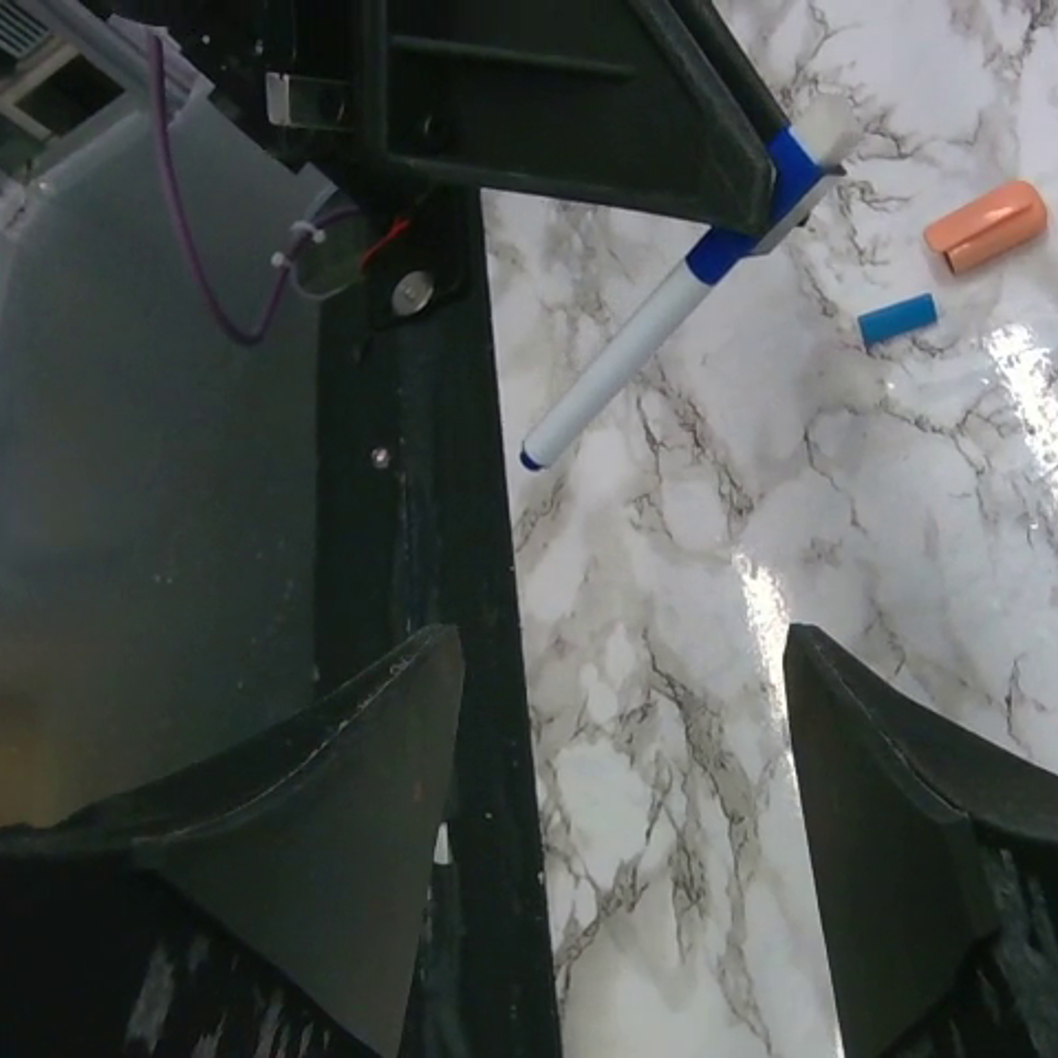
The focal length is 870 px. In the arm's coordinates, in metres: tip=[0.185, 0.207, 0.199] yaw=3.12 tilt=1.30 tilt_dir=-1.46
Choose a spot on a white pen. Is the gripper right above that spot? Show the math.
White pen: at (810, 153)
Going straight down, the gripper lands at: (865, 775)
Error right in the image ≈ 0.044 m, after correcting for the viewing angle (in raw pixels, the point is left of the landing spot)
Error up in the image ≈ 0.081 m
Image right, in the arm's axes = (cos(yaw), sin(yaw)) = (cos(3.12), sin(3.12)) = (-1.000, 0.022)
Image up, in the arm's axes = (-sin(yaw), cos(yaw)) = (-0.022, -1.000)
Move = error right × image right + error up × image up = 0.044 × (-1.000, 0.022) + 0.081 × (-0.022, -1.000) = (-0.046, -0.080) m
New position = tip + move = (0.185, 0.207) + (-0.046, -0.080) = (0.139, 0.127) m
Length of the move = √((-0.046)² + (-0.080)²) = 0.092 m
Lined up (within 0.02 m)? 0.092 ≥ 0.02, so no
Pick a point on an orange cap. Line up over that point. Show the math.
Orange cap: at (1006, 219)
Going straight down, the gripper lands at: (865, 775)
Error right in the image ≈ 0.081 m
Error up in the image ≈ 0.201 m
Image right, in the arm's axes = (cos(yaw), sin(yaw)) = (cos(3.12), sin(3.12)) = (-1.000, 0.022)
Image up, in the arm's axes = (-sin(yaw), cos(yaw)) = (-0.022, -1.000)
Move = error right × image right + error up × image up = 0.081 × (-1.000, 0.022) + 0.201 × (-0.022, -1.000) = (-0.085, -0.199) m
New position = tip + move = (0.185, 0.207) + (-0.085, -0.199) = (0.100, 0.008) m
Length of the move = √((-0.085)² + (-0.199)²) = 0.216 m
Lined up before the move (within 0.02 m)? 0.216 ≥ 0.02, so no
